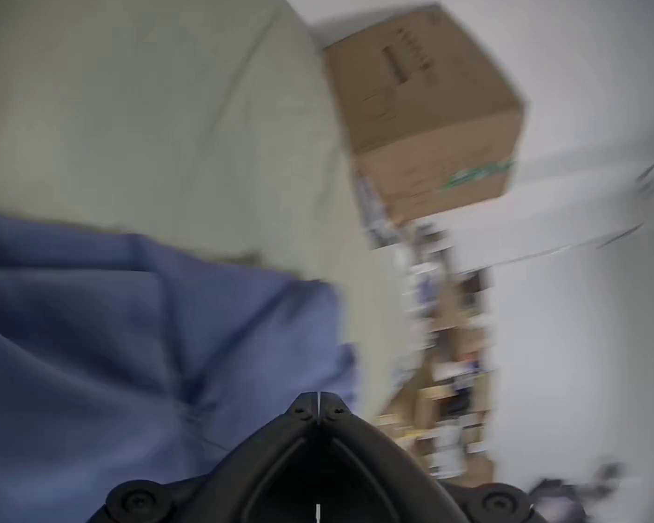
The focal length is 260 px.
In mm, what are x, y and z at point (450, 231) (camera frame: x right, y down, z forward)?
(1419, -364, 2835)

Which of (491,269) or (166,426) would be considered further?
(491,269)

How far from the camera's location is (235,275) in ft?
0.646

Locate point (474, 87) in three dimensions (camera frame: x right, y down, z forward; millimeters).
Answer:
(389, -468, 537)

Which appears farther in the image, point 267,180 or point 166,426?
point 267,180

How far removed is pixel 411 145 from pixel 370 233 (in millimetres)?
260

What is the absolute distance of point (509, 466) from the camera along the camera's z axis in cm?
218.0

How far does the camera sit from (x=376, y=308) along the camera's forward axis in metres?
0.573

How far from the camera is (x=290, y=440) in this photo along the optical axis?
2.66 inches

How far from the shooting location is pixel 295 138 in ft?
1.196

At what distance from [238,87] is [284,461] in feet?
1.110

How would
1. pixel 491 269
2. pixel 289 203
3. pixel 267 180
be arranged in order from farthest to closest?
pixel 491 269 → pixel 289 203 → pixel 267 180

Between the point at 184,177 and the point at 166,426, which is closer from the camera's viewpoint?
the point at 166,426

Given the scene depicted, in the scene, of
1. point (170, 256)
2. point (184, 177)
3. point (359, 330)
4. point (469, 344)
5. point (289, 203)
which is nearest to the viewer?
point (170, 256)

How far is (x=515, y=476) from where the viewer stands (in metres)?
2.115

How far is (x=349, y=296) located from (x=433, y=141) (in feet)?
1.562

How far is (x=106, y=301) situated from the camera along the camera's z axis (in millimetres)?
106

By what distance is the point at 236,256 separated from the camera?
0.208m

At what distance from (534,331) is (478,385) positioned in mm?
1020

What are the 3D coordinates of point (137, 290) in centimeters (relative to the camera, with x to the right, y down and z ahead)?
(-10.8, 1.5, 12.5)

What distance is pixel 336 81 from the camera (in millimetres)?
755

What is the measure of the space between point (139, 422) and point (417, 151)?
2.482 feet

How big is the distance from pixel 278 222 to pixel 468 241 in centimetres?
304.5
